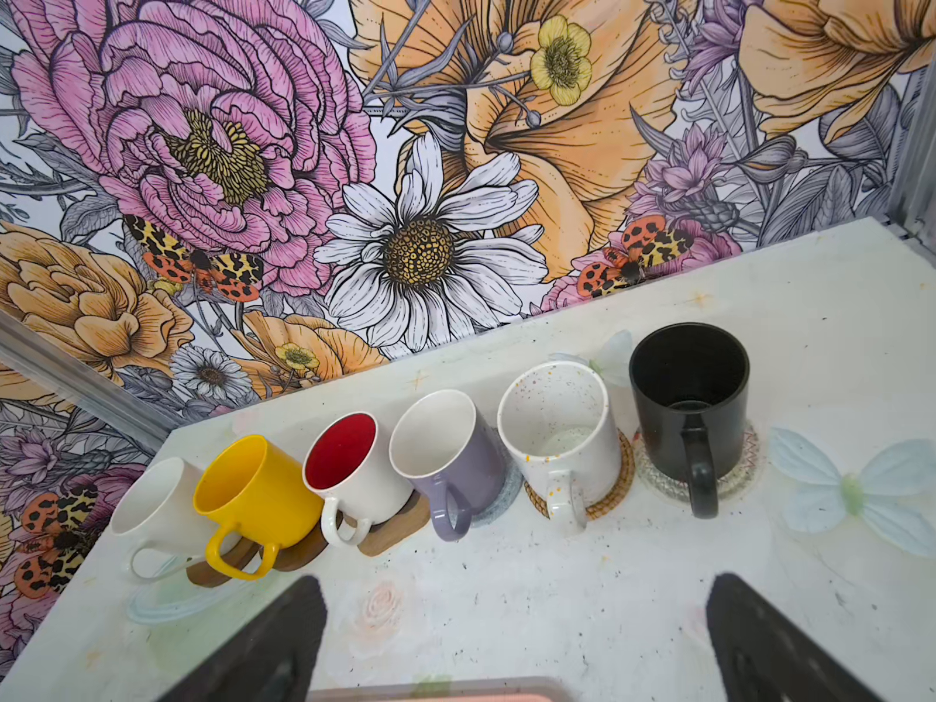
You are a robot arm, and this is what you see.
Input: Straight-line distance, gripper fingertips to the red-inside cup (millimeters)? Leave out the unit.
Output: 380
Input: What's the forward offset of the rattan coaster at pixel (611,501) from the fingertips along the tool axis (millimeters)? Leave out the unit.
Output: 198
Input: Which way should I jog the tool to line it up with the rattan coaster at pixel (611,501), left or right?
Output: right
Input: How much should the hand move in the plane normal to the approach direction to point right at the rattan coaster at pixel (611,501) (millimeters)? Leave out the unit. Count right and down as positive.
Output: 87, 163
